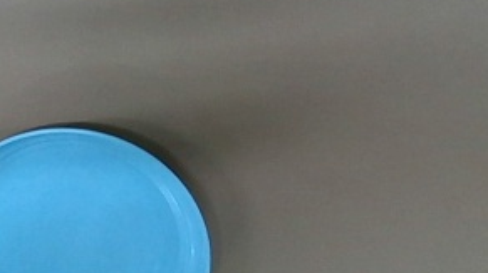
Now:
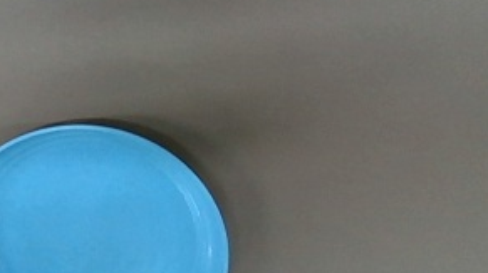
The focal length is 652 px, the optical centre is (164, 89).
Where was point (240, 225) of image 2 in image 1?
[222, 224]
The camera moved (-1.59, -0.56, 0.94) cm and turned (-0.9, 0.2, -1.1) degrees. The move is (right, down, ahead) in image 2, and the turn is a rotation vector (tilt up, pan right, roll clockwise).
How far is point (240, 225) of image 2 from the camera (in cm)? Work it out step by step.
Same point in image 1: (222, 224)
Lens distortion: small
Without the rotation = (222, 224) rotated by (0.9, -0.2, 1.1) degrees = (217, 214)
Parallax in x = 217 - 240 = -23 px
Pixels from centre = 217 - 164 = 53 px
Depth = (focal length * move right - pixels from centre * move ahead) / parallax = (652 * (-1.59) - 53 * 0.94) / (-23) = (-1036.68 - 49.82) / (-23) = -1086.5 / (-23) = 47.2 cm
